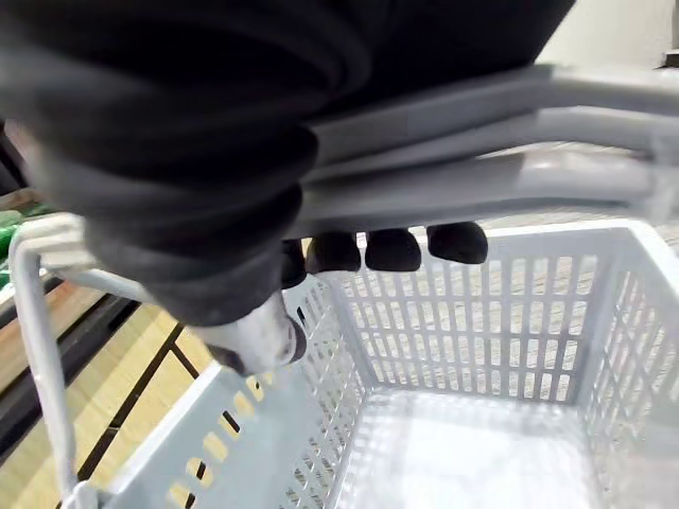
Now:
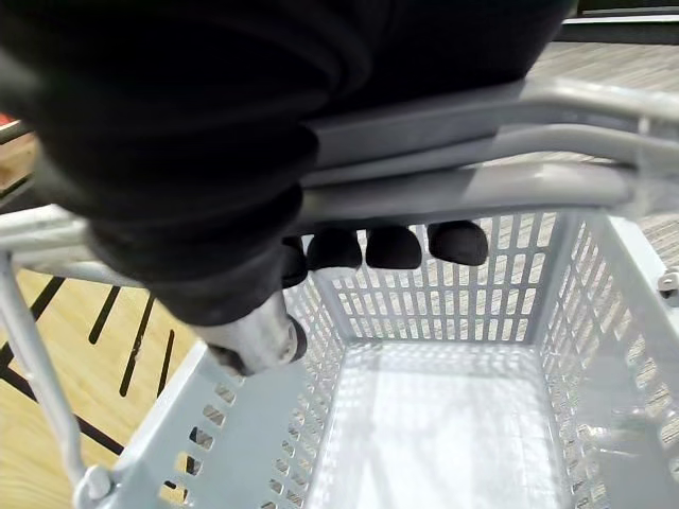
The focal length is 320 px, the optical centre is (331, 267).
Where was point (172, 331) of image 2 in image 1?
hidden
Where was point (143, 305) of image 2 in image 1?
hidden
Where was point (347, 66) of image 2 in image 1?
on the gripper
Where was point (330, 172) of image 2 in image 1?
on the gripper
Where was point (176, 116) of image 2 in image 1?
on the gripper
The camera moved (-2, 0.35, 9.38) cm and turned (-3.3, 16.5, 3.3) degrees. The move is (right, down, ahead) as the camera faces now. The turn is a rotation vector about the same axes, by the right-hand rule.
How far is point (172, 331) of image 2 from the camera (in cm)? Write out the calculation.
Same point in image 1: hidden, so can't triangulate
Depth ≈ 83.2 cm
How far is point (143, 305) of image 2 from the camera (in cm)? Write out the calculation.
Same point in image 1: hidden, so can't triangulate
Depth ≈ 75.5 cm
